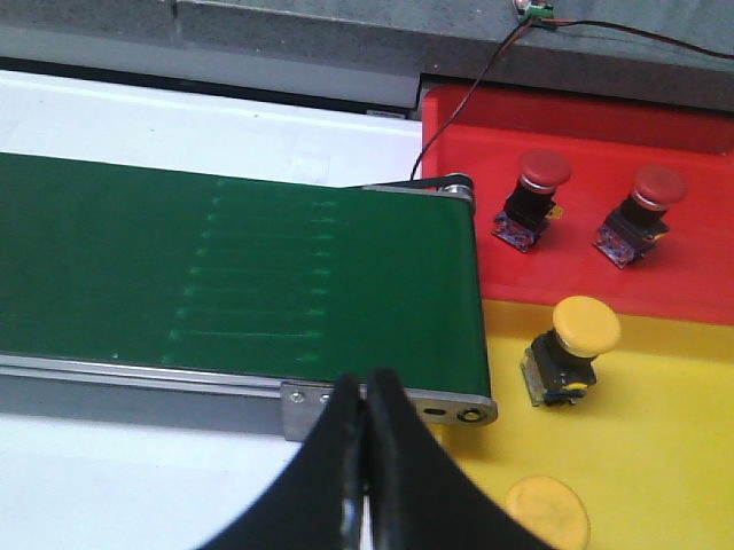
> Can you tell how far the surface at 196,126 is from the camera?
Close to 52.8 cm.
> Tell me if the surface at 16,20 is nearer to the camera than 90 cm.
Yes
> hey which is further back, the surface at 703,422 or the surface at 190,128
The farther one is the surface at 190,128.
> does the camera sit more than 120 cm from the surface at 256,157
No
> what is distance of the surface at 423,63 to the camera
Close to 50.4 cm.
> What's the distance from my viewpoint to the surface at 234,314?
The camera is 31.4 cm from the surface at 234,314.
